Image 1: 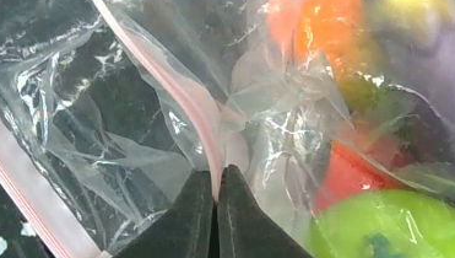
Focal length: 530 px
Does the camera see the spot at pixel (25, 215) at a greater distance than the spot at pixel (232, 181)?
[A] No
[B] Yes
[B] Yes
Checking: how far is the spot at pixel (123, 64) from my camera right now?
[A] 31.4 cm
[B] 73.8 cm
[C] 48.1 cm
[A] 31.4 cm
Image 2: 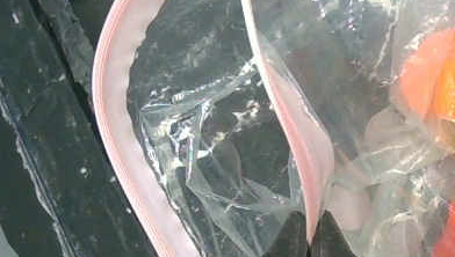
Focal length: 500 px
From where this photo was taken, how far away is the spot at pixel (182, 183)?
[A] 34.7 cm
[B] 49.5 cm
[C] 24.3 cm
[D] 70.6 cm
[A] 34.7 cm
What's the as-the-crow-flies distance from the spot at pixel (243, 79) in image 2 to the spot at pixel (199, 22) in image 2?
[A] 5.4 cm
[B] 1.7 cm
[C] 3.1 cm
[A] 5.4 cm
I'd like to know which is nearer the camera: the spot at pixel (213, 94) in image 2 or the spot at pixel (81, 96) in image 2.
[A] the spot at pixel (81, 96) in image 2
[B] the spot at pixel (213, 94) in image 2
[B] the spot at pixel (213, 94) in image 2
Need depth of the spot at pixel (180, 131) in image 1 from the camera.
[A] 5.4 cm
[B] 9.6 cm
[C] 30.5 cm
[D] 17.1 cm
[C] 30.5 cm
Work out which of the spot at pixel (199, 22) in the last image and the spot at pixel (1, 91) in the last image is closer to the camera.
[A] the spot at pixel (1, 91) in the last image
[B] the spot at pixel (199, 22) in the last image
[B] the spot at pixel (199, 22) in the last image
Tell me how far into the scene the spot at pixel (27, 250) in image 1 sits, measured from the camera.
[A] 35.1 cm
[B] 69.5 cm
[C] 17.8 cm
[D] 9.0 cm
[A] 35.1 cm
